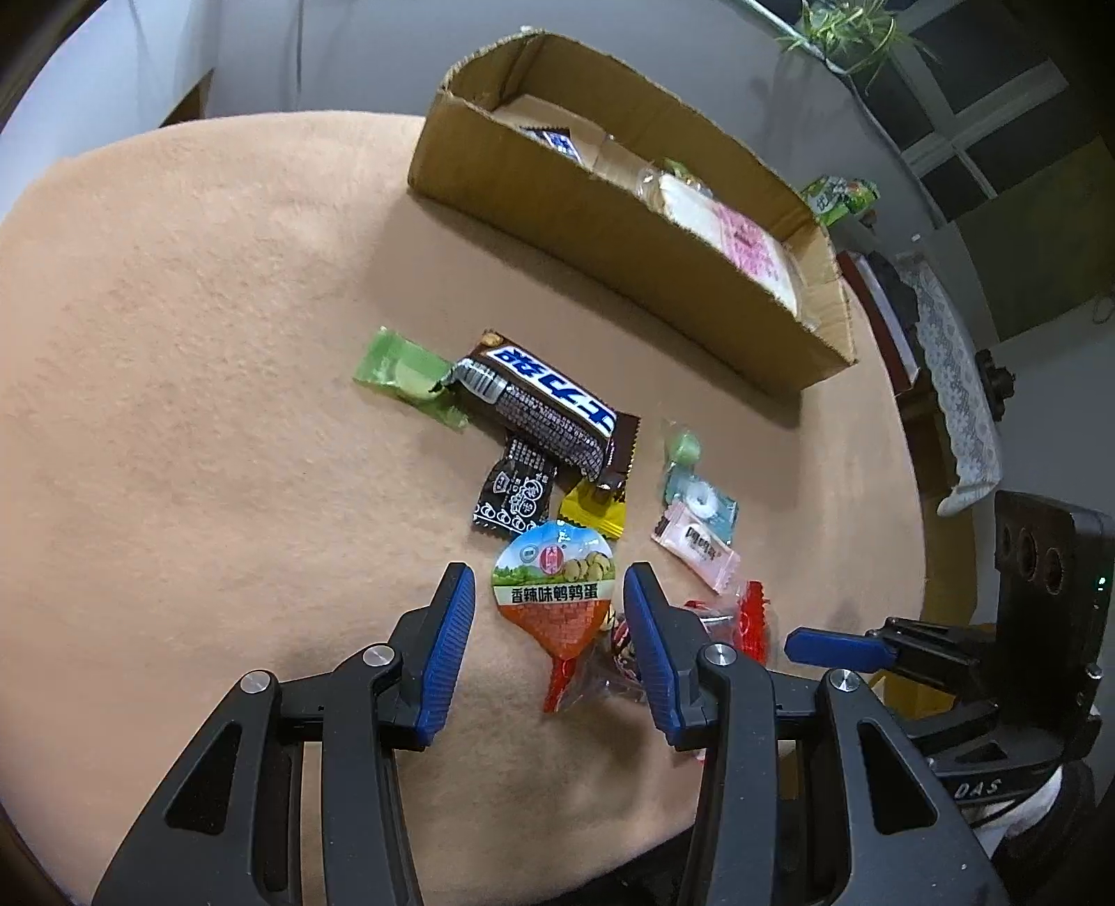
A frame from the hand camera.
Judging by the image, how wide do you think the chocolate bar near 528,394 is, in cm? About 2.7 cm across.
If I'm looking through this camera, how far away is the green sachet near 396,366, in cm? The green sachet near 396,366 sits about 14.8 cm away.
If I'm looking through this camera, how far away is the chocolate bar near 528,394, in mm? Roughly 144 mm.
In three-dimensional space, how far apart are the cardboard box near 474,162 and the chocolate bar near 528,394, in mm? Approximately 107 mm.
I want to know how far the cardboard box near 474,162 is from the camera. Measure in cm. Estimated at 14.6 cm.
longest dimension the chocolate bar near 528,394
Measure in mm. Roughly 72 mm at its longest.
